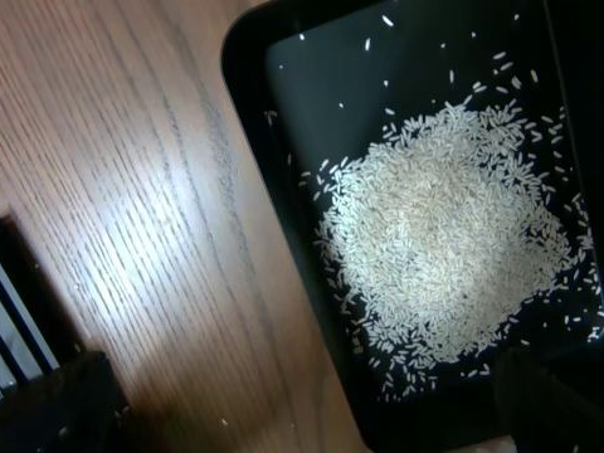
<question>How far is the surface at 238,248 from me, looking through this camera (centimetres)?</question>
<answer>26.2 centimetres.</answer>
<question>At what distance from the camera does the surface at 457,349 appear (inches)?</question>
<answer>10.7 inches.</answer>
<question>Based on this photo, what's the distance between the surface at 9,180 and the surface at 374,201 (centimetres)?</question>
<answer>22.8 centimetres.</answer>
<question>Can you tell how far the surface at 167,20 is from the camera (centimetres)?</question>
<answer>22.9 centimetres.</answer>
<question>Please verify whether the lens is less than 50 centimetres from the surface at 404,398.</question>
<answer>Yes.</answer>
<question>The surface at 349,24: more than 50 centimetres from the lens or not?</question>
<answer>No.</answer>
